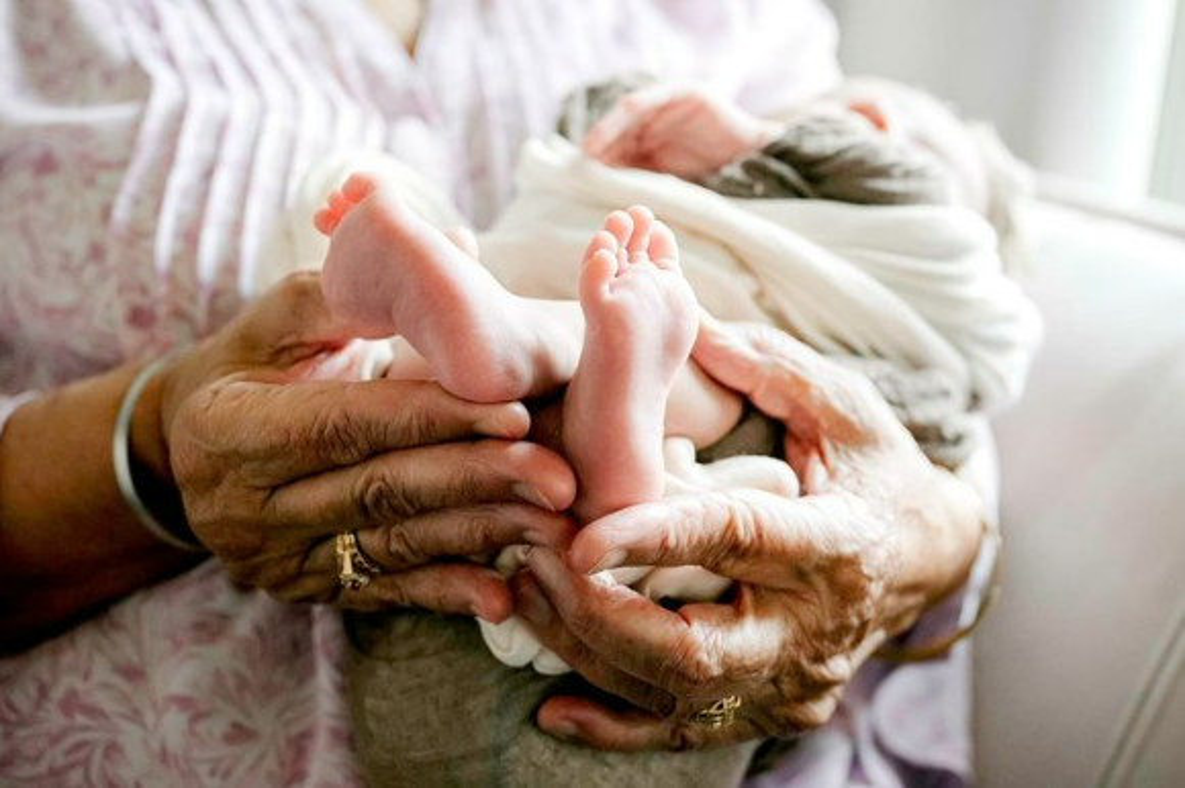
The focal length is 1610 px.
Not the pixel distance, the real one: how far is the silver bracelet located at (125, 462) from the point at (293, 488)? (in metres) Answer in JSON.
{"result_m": 0.076}
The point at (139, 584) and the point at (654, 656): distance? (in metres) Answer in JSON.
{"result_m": 0.186}
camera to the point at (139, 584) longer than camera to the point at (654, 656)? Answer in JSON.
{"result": true}
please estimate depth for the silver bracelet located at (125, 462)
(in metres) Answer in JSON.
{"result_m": 0.481}
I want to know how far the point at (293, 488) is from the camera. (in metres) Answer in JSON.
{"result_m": 0.433}
